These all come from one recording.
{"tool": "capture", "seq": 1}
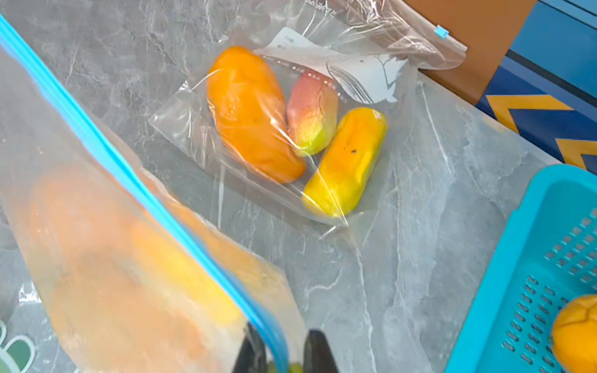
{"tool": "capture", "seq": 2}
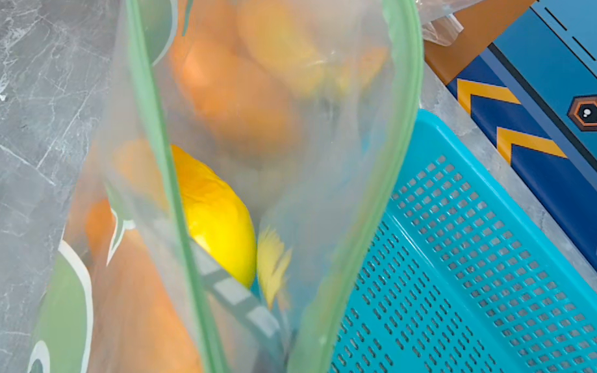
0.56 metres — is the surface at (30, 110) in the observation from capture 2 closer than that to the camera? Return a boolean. true
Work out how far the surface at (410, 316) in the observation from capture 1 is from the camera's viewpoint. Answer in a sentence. It's about 0.417 metres away.
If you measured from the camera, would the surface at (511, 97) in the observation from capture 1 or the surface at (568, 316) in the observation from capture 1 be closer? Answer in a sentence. The surface at (568, 316) in the observation from capture 1 is nearer the lens.
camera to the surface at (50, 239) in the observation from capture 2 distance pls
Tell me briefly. About 0.349 metres.
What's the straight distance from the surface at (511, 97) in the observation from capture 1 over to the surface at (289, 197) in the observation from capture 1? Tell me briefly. ~0.272 metres
